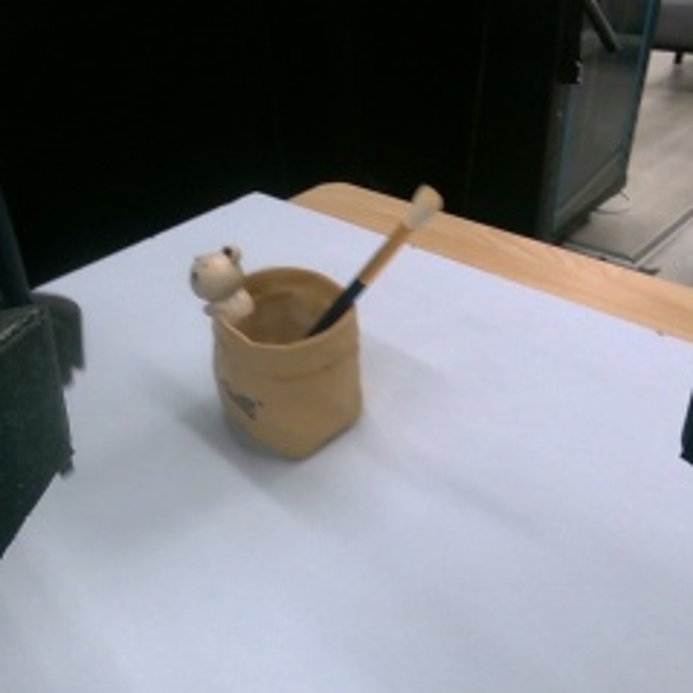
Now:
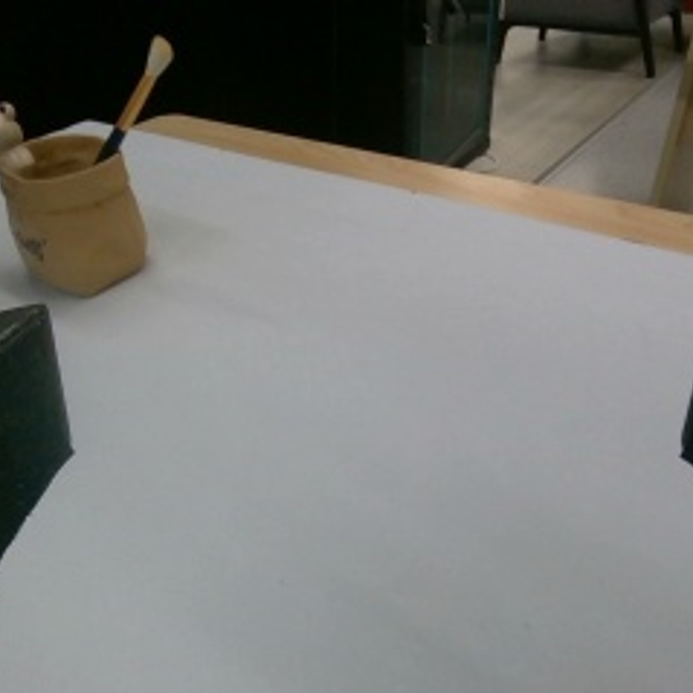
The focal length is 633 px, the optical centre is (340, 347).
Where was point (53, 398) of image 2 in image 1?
on the gripper
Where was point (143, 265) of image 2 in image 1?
[356, 418]
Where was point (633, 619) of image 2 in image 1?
out of view
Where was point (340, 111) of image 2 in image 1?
[478, 150]
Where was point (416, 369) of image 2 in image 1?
out of view
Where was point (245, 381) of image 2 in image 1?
[514, 633]
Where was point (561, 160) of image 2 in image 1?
out of view
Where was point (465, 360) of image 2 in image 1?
out of view
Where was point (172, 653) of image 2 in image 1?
out of view
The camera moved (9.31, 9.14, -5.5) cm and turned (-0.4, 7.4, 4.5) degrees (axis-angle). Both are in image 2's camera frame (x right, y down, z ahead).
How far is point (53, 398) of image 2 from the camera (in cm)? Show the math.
Same point in image 1: it moves with the camera, so can't triangulate
Estimated depth ≈ 8.7 cm
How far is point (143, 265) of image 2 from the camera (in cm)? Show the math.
Same point in image 1: (356, 418)
Lens distortion: small
Corrected for the turn = (356, 418) rotated by (0.4, -7.4, -4.5) degrees = (279, 416)
Shift in y = 416 − 265 = 151 px
Pixels from centre = 416 − 347 = 69 px
Depth = (focal length × move down − pixels from centre × move ahead) ÷ shift = (633 × 9.14 − 69 × (-5.5)) ÷ 151 = (5785.62 − (-379.5)) ÷ 151 = 6165.12 ÷ 151 = 40.8 cm
